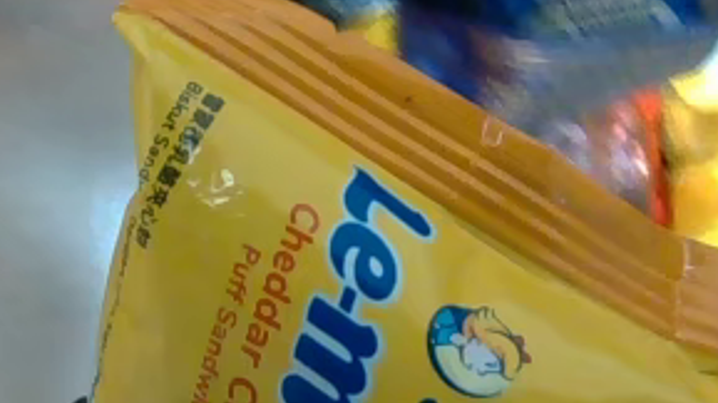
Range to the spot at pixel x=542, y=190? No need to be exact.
~71 mm
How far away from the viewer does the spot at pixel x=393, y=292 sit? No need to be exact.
~64 mm
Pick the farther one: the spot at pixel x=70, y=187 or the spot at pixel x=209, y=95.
the spot at pixel x=70, y=187
